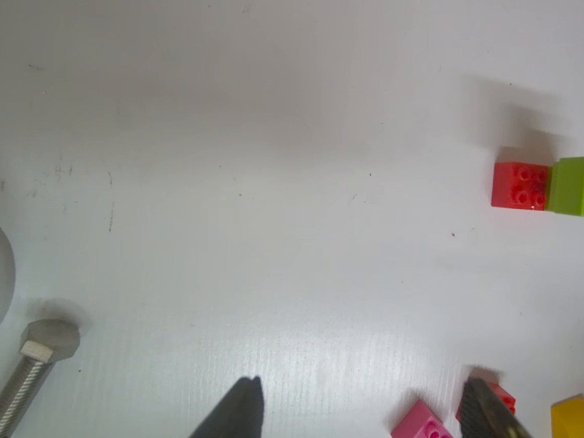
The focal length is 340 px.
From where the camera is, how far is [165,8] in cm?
20.6

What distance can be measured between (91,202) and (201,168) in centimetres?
5.9

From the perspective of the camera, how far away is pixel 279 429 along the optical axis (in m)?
0.23

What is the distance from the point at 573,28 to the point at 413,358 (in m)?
0.28

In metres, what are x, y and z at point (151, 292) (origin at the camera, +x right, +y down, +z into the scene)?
(-0.078, 0.039, 0.219)

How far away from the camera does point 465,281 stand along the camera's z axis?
0.24 m

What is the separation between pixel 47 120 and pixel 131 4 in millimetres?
73

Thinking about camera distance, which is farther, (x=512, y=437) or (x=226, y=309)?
(x=226, y=309)

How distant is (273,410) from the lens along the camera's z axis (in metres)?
0.23

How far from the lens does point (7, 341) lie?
0.21 meters

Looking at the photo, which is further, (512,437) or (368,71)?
(368,71)

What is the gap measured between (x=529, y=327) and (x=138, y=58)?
1.069 feet

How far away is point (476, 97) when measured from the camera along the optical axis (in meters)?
0.23

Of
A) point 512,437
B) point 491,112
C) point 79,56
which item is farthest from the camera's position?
point 491,112

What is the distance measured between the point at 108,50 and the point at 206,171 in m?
0.08

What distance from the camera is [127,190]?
0.21 metres

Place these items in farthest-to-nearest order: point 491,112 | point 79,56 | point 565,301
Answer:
point 565,301, point 491,112, point 79,56

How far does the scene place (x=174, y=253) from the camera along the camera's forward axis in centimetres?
21.8

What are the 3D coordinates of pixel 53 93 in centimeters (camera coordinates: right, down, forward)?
(-12.1, -6.2, 20.6)

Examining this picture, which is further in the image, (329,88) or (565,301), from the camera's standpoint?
(565,301)

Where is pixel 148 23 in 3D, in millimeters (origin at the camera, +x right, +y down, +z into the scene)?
(-77, -103, 206)

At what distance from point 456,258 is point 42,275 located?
0.25 metres

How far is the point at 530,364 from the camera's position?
251 mm
